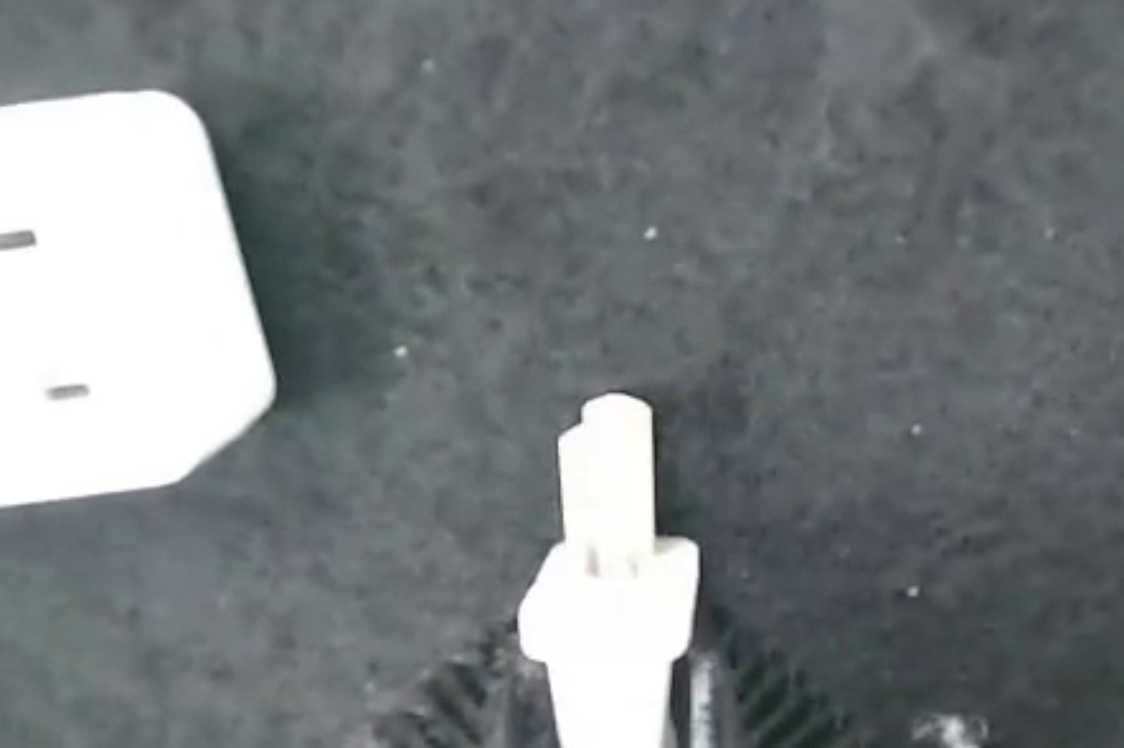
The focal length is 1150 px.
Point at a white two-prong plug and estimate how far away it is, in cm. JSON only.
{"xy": [610, 576], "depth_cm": 10.8}
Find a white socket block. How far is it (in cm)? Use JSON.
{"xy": [52, 310], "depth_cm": 8.7}
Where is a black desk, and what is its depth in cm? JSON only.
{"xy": [1115, 272], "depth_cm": 10.5}
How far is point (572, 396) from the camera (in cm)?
10.9
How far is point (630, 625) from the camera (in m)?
0.11
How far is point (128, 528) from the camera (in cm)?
11.5
